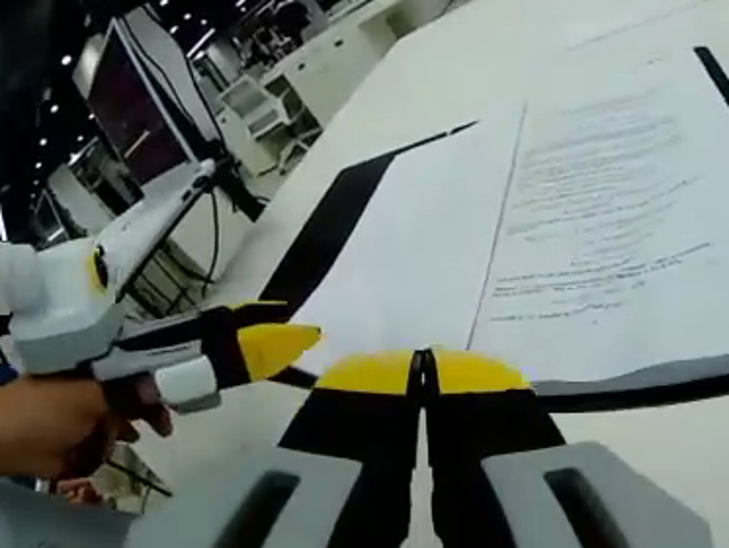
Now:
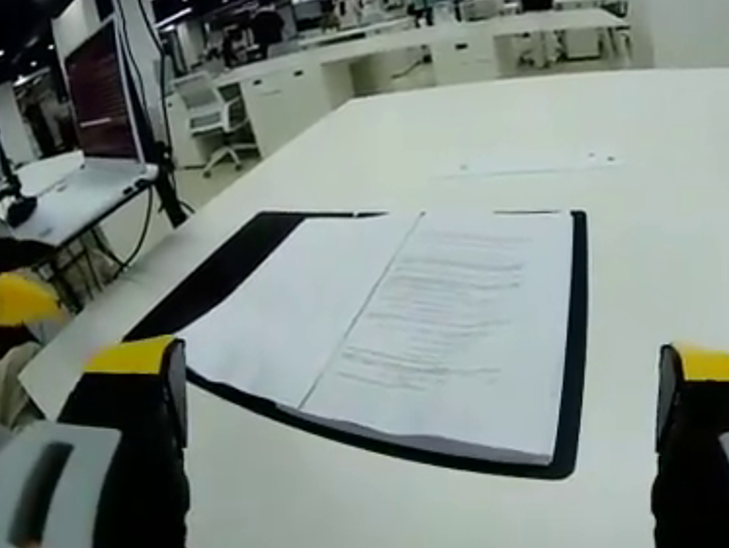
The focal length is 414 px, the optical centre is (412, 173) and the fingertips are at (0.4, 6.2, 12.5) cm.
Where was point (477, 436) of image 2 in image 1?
[711, 345]
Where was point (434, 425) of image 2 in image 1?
[652, 349]
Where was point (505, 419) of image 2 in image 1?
out of view
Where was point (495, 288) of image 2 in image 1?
[652, 151]
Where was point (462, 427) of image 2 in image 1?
[689, 339]
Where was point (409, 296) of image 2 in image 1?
[551, 192]
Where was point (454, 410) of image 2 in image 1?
[672, 317]
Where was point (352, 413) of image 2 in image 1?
[534, 369]
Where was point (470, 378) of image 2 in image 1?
[676, 267]
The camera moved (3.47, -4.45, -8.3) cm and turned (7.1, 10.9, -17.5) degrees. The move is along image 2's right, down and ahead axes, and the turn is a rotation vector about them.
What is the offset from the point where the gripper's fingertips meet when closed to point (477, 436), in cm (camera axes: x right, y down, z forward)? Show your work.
Match in image 1: (711, 345)
Lens distortion: too large to triangulate
Estimated depth ≈ 22.3 cm
Right of the camera ≈ 4.1 cm
Down from the camera ≈ 16.7 cm
From the fingertips = (right, down, depth) - fingertips = (4.1, 16.7, 22.3) - (0.4, 6.2, 12.5) = (3.7, 10.5, 9.8) cm
Would the fingertips close on that exact spot? no
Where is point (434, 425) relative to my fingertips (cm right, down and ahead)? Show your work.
Match in image 1: (652, 349)
Lens distortion: too large to triangulate
Estimated depth ≈ 23.8 cm
Right of the camera ≈ 1.5 cm
Down from the camera ≈ 16.8 cm
From the fingertips = (right, down, depth) - fingertips = (1.5, 16.8, 23.8) - (0.4, 6.2, 12.5) = (1.1, 10.6, 11.3) cm
Would the fingertips close on that exact spot? no
